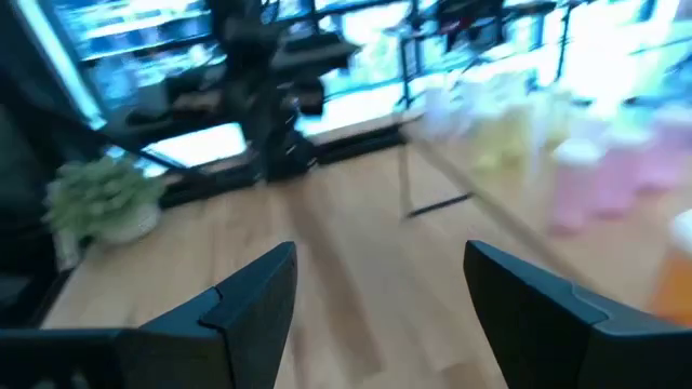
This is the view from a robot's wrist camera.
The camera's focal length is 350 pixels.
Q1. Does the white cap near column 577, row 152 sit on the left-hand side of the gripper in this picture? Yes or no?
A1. no

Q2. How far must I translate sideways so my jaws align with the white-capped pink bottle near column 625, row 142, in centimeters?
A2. Relative to the jaws, the side-to-side position of the white-capped pink bottle near column 625, row 142 is 16.5 centimeters to the right.

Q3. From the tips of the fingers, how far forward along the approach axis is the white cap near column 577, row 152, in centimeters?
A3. Along the gripper's pointing direction, the white cap near column 577, row 152 lies ahead of the fingertips by 12.1 centimeters.

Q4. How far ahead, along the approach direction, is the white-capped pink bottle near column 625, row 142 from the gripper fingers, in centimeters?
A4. The approach-axis offset between the TCP and the white-capped pink bottle near column 625, row 142 is 12.7 centimeters.

